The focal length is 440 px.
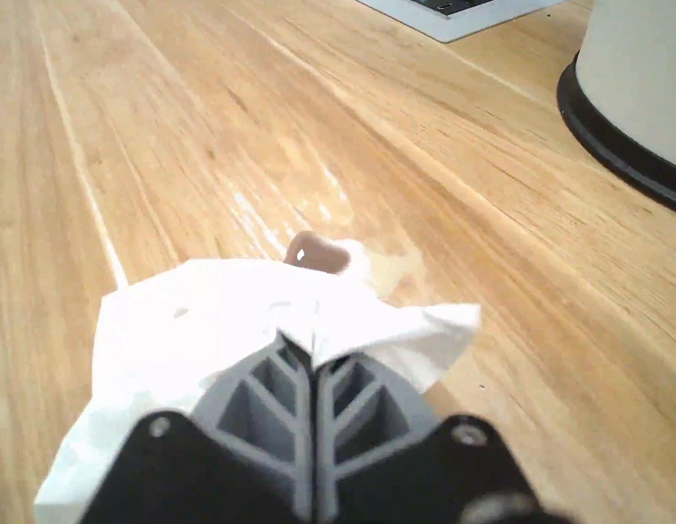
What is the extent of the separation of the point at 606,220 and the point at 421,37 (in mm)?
203

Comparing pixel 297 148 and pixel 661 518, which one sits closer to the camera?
pixel 661 518

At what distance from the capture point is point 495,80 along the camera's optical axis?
0.919 ft

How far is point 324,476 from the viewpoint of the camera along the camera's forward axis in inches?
2.89

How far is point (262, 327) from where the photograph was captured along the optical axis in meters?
0.12

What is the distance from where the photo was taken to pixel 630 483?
137 millimetres

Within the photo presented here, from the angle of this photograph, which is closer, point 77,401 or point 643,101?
point 77,401

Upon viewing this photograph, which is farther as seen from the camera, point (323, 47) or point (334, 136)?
point (323, 47)

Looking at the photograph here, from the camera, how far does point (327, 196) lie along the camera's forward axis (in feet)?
0.72

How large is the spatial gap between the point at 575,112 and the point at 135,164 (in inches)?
10.29

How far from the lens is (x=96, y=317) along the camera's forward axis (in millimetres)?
183

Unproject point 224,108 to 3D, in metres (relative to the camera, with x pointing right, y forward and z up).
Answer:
(-0.074, 0.273, 0.101)

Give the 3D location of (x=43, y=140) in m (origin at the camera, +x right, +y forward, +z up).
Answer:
(-0.199, 0.263, 0.080)

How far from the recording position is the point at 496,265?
0.19 m

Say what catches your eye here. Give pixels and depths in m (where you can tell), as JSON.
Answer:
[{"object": "spill", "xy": [319, 252], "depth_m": 0.199}, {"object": "crumpled white tissue", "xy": [242, 310]}]

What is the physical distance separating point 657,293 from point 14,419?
273 mm

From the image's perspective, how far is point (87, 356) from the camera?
17.2cm

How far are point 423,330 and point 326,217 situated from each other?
102 millimetres
